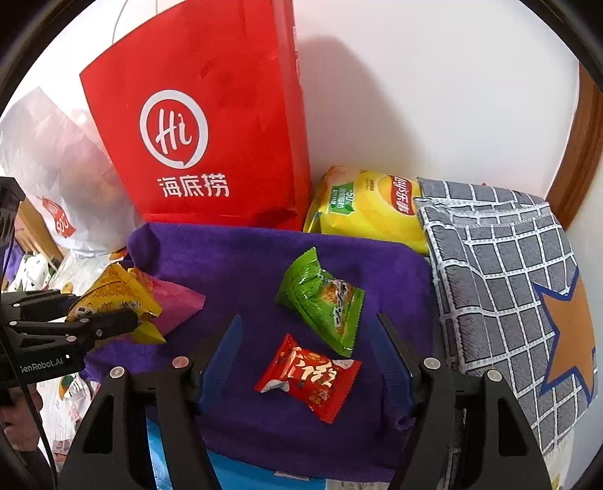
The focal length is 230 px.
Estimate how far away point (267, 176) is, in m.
0.19
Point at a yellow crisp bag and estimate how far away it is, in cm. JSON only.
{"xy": [354, 203], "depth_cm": 24.1}
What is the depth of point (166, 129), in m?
0.16
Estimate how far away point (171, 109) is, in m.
0.14
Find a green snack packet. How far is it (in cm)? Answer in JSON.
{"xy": [327, 303], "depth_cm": 17.8}
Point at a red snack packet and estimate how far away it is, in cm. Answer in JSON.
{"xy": [321, 382], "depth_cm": 15.2}
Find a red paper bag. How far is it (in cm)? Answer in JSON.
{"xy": [195, 99], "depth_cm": 13.9}
